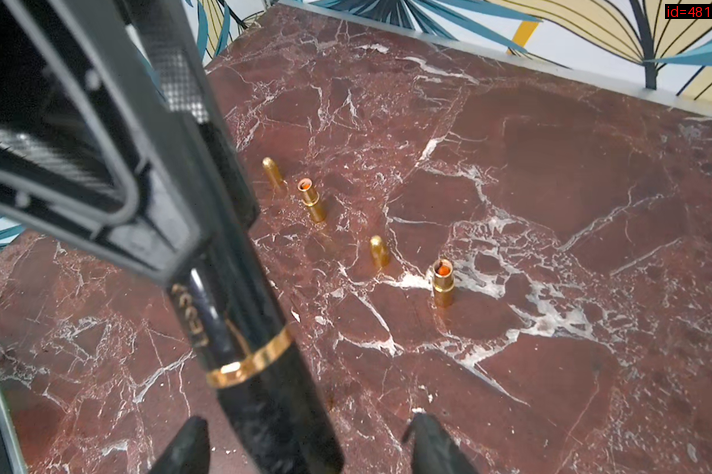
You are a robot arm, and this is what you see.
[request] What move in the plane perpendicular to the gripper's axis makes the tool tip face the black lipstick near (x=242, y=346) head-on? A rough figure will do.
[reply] Left 13 millimetres; up 33 millimetres.
